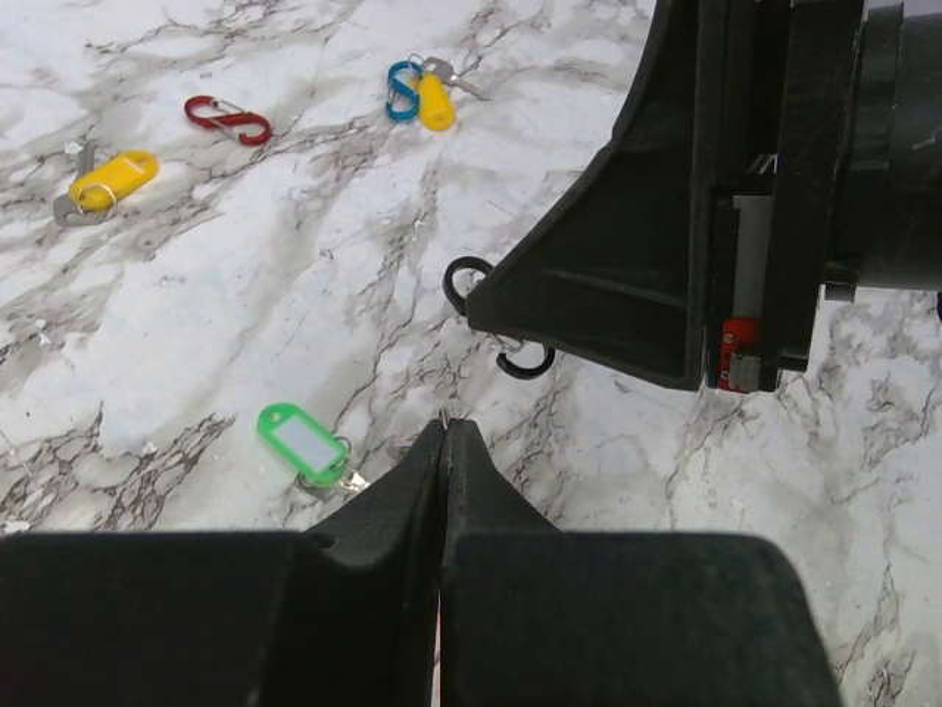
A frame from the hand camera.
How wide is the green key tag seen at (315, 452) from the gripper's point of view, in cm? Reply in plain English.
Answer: The breadth of the green key tag seen at (315, 452) is about 2.1 centimeters.
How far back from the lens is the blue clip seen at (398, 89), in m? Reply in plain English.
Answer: The estimated depth of the blue clip seen at (398, 89) from the camera is 0.376 meters.
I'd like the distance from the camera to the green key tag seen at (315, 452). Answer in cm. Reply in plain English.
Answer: From the viewpoint of this photo, the green key tag seen at (315, 452) is 26.3 centimeters away.
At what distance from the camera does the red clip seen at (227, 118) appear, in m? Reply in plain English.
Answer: The red clip seen at (227, 118) is at a depth of 0.339 meters.
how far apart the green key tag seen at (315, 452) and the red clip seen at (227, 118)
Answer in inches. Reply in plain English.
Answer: Straight-line distance, the green key tag seen at (315, 452) to the red clip seen at (227, 118): 8.4 inches.
